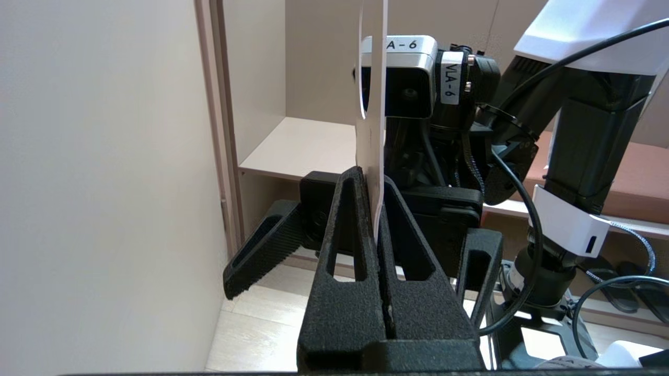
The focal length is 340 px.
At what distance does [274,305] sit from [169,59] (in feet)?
2.762

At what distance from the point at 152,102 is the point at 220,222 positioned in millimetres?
536

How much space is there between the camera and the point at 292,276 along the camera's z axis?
130.2 cm

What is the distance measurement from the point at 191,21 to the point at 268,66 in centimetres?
43.7

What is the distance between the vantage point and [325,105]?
1465 millimetres

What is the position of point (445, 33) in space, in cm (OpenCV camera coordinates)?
(40.3, -57.9, 125.1)

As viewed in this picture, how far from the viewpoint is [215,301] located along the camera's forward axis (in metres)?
1.083

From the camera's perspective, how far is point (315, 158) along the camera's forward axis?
48.80 inches

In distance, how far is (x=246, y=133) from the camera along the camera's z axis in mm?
1134

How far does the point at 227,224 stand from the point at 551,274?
3.104 feet

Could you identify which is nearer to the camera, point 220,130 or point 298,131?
point 220,130

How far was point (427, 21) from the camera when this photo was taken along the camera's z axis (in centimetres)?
124.0

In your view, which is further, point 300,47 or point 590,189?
point 300,47

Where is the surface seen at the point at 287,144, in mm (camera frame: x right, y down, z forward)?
(-179, -175, 1294)

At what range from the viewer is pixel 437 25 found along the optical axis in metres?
1.244

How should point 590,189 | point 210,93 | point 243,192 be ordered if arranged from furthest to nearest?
1. point 243,192
2. point 210,93
3. point 590,189

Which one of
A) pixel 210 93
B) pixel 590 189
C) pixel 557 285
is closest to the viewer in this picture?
pixel 590 189

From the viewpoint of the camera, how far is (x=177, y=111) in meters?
0.752

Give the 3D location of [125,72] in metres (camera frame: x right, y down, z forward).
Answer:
(-0.335, -0.190, 0.547)

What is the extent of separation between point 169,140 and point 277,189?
33.37 inches

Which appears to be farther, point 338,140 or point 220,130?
point 338,140

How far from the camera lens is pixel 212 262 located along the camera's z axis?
1043mm

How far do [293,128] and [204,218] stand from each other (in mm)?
597
